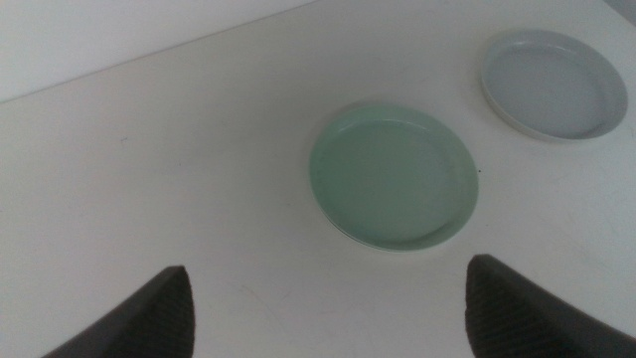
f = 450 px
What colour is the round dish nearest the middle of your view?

The round dish nearest the middle is green.

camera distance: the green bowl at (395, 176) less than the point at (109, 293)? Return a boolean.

False

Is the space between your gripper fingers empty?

Yes, there is nothing between my gripper fingers.

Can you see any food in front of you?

No, I can't see any food.

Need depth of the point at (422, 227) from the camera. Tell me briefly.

487 millimeters or so.

